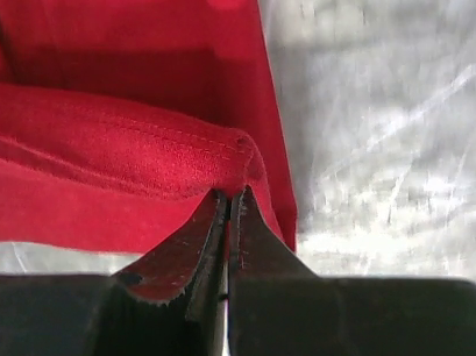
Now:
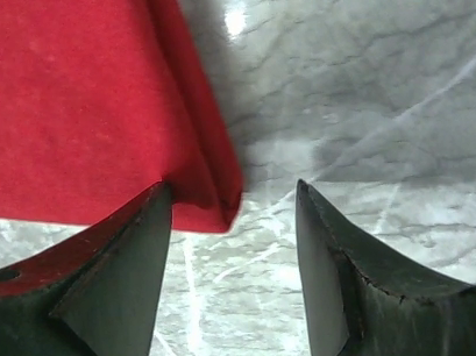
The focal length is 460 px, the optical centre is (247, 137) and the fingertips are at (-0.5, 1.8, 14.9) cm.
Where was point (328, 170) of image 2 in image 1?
[361, 154]
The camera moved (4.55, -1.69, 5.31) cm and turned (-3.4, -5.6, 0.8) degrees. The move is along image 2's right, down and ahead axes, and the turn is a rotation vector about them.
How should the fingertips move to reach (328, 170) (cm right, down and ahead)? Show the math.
Match in image 1: (361, 154)
Lens distortion: small
Corrected for the turn = (361, 154) rotated by (3.4, 5.6, -0.8) degrees = (410, 125)
Disparity in x = 410 - 328 = 82 px
Pixels from centre = 410 - 247 = 163 px
Depth = (focal length · move right - pixels from centre · move ahead) / disparity = (460 · 4.55 - 163 · 5.31) / 82 = (2093 - 865.53) / 82 = 1227.47 / 82 = 15.0 cm
Right of the camera = (x - centre x) · depth / focal length = (328 - 247) · 15.0 / 460 = 2.6 cm
Down from the camera = (y - centre y) · depth / focal length = (170 - 137) · 15.0 / 460 = 1.1 cm
From the fingertips = (right, down, depth) - fingertips = (2.6, 1.1, 15.0) - (-0.5, 1.8, 14.9) = (3.1, -0.7, 0.1) cm
Between the fingers? maybe
